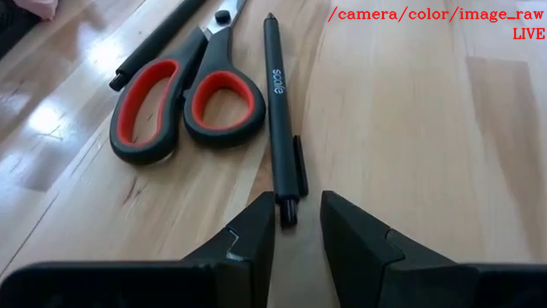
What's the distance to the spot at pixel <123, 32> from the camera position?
approximately 0.199 m
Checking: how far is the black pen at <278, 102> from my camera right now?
approximately 0.137 m
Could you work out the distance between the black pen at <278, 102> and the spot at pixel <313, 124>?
approximately 0.021 m
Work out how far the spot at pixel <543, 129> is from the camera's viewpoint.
approximately 0.127 m
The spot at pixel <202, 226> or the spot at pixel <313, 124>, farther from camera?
the spot at pixel <313, 124>
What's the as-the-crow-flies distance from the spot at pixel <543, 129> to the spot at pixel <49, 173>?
approximately 0.228 m
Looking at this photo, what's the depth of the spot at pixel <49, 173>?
approximately 0.130 m
